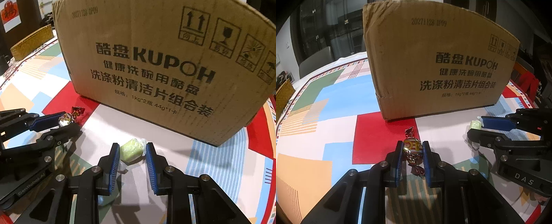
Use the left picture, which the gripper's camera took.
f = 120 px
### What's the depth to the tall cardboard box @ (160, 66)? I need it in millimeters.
The depth is 89 millimeters.

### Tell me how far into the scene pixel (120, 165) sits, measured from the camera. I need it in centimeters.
12.7 centimeters.

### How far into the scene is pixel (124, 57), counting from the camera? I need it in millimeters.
About 95 millimeters.

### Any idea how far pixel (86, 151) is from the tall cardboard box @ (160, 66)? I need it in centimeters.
About 12.4 centimeters.

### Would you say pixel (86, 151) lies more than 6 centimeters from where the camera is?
Yes.

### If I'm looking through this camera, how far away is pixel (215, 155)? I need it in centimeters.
Around 13.1 centimeters.

